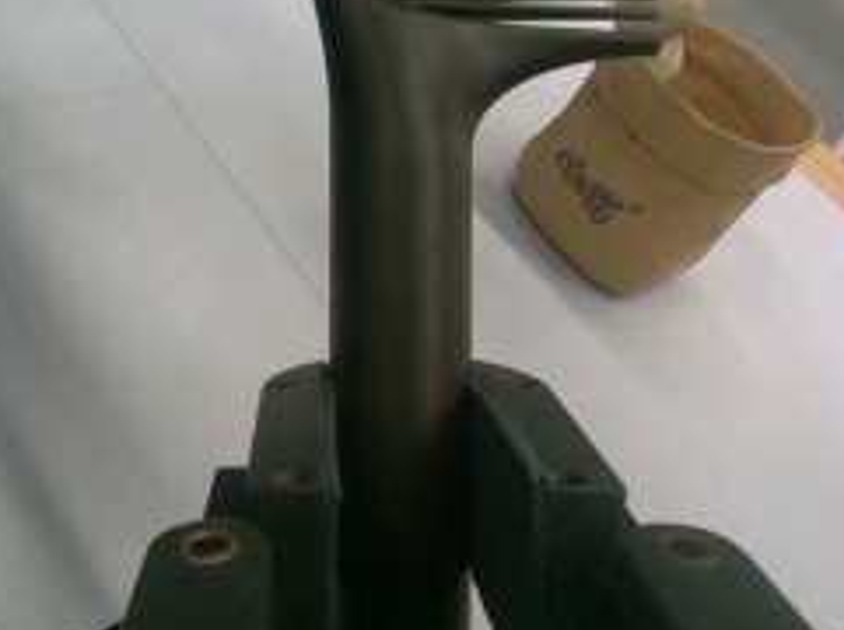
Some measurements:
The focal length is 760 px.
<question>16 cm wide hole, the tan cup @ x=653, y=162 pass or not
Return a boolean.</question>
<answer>true</answer>
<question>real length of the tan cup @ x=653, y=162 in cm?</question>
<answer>approx. 10.0 cm</answer>
